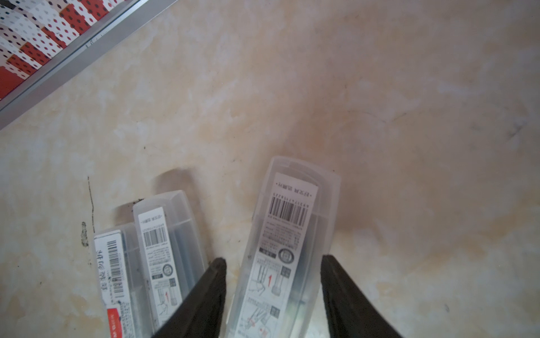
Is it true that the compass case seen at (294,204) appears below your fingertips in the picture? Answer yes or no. No
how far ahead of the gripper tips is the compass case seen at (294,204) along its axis 2.3 cm
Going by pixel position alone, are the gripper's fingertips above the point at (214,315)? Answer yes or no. Yes
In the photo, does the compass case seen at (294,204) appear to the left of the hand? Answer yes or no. No
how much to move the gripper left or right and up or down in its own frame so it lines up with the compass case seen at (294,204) Right 1.2 cm / up 2.3 cm
